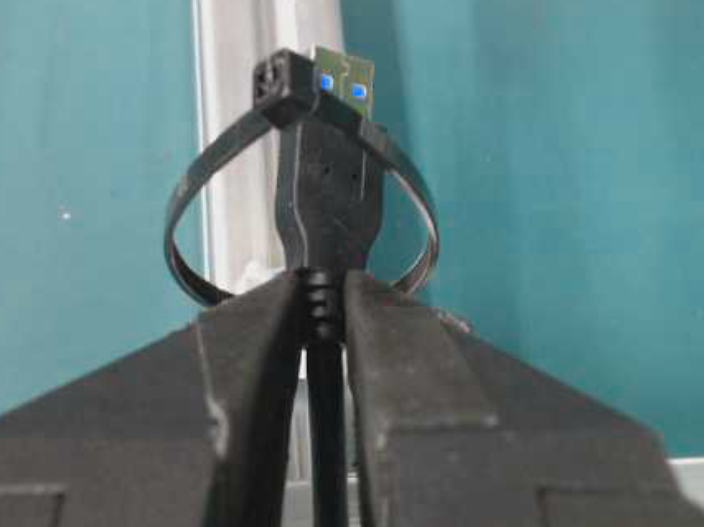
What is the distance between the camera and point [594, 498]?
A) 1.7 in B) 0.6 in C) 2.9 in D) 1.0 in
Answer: C
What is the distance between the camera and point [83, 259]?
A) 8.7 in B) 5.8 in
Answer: A
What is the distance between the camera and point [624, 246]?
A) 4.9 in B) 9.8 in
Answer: B
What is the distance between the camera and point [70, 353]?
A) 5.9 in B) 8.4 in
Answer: B
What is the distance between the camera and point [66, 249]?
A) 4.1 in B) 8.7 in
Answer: B
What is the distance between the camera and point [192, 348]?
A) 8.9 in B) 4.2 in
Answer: B
